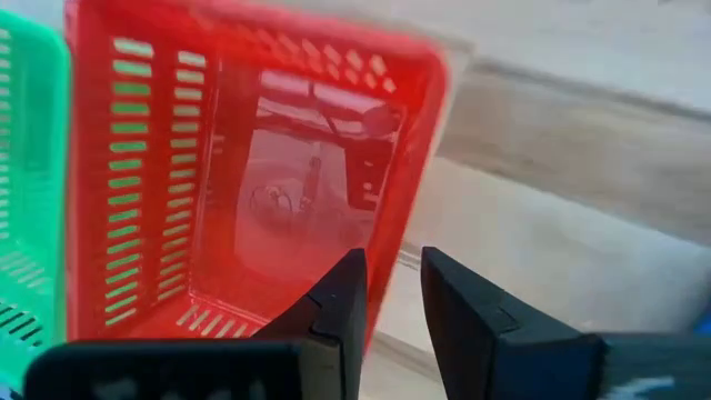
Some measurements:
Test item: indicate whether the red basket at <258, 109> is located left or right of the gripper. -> left
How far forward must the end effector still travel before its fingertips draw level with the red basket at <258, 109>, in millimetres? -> 67
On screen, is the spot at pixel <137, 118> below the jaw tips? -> no
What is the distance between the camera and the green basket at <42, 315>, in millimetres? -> 180
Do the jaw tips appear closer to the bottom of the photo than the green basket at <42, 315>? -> no
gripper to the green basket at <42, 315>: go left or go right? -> left
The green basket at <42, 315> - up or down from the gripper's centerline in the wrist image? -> down
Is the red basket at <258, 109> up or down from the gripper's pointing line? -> up
